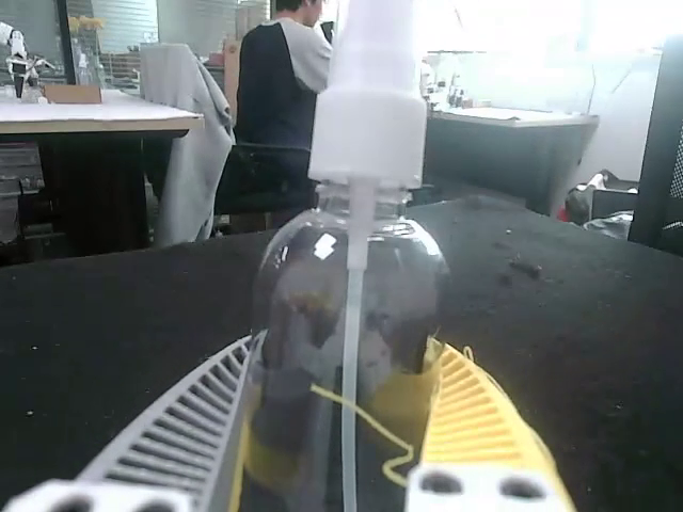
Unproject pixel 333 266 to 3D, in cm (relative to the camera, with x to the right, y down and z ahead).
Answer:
(0.1, 0.3, 9.7)

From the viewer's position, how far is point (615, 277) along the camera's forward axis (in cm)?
34.9

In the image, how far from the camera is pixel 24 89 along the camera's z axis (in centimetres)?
125.6

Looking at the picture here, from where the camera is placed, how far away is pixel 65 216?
1.405m

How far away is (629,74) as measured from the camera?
6.702 ft

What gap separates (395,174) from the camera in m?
0.098

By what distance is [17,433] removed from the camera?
0.178 metres

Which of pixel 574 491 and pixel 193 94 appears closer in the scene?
pixel 574 491

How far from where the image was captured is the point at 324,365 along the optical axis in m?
0.096

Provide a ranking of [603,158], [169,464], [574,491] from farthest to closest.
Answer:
[603,158] → [574,491] → [169,464]

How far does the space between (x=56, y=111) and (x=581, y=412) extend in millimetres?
1236

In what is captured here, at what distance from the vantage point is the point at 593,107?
2179mm

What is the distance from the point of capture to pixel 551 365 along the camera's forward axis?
0.779 feet

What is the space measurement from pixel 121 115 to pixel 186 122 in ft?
0.465

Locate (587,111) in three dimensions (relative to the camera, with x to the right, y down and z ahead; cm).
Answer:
(116.9, -62.9, 220.4)

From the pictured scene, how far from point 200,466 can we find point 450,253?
0.314 m

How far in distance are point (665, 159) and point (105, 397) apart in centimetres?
64.2

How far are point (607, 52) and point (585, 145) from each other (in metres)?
0.397

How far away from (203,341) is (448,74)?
274.8 cm

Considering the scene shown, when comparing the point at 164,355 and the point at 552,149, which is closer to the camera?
the point at 164,355

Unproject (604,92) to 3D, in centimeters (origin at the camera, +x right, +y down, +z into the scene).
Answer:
(120.5, -69.3, 213.0)

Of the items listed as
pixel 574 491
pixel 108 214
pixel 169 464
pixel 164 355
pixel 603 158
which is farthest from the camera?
pixel 603 158

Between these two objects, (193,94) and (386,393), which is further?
(193,94)
